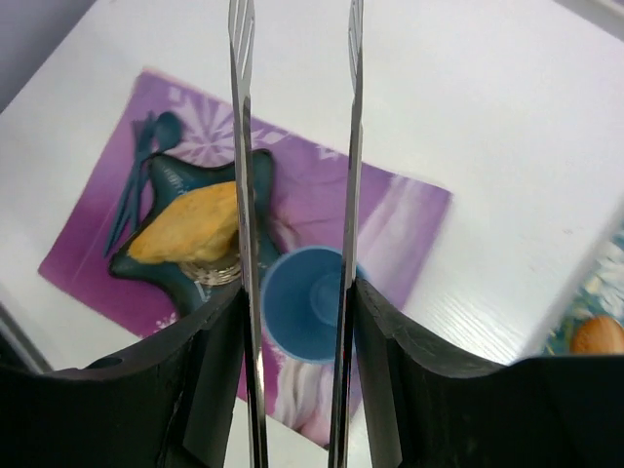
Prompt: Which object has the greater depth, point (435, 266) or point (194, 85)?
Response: In this photo, of point (435, 266) and point (194, 85), the more distant one is point (194, 85).

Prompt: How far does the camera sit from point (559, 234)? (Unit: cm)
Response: The camera's distance to point (559, 234) comes out to 37.6 centimeters.

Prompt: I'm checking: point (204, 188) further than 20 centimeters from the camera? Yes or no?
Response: yes

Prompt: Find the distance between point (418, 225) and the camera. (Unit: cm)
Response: The estimated depth of point (418, 225) from the camera is 38.5 centimeters.

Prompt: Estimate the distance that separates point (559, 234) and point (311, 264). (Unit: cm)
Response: Between point (559, 234) and point (311, 264), the distance is 24.7 centimeters.

